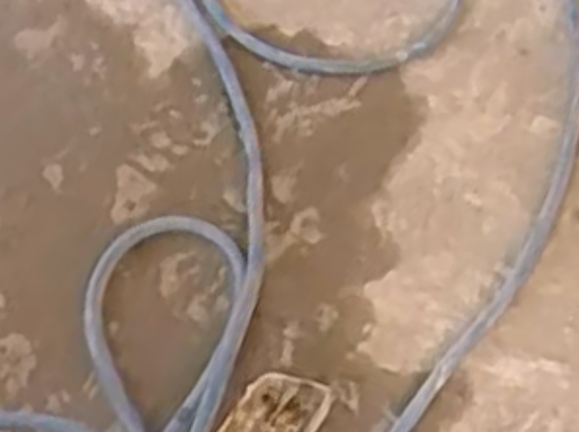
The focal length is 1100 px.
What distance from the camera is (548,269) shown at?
24.99 inches

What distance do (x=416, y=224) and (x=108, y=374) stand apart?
0.655ft

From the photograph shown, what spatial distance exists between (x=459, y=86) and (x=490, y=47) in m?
0.043

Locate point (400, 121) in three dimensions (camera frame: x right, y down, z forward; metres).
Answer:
(0.071, -0.060, 0.700)

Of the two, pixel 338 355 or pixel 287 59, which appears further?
pixel 287 59

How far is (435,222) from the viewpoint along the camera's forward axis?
2.159 feet

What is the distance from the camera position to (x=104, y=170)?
681mm

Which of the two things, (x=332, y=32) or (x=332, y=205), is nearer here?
(x=332, y=205)

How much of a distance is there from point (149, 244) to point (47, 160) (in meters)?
0.091

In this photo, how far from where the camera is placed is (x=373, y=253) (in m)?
0.647

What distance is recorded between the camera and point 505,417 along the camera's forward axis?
58.3 centimetres

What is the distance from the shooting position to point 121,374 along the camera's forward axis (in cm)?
59.8

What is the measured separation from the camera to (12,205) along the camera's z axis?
2.183 ft

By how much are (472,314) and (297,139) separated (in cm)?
16.3

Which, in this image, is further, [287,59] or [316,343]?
[287,59]

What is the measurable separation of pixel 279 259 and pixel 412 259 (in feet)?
0.254

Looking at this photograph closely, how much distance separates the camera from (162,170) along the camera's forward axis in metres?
0.684

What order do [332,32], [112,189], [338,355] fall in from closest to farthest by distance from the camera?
[338,355] < [112,189] < [332,32]

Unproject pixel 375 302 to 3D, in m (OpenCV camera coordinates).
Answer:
(0.049, 0.049, 0.625)

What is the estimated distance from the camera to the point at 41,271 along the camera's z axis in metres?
0.639

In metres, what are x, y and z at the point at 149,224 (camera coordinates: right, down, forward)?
(-0.082, 0.005, 0.653)

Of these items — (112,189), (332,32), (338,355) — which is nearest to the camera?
(338,355)

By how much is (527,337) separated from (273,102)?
0.225 metres
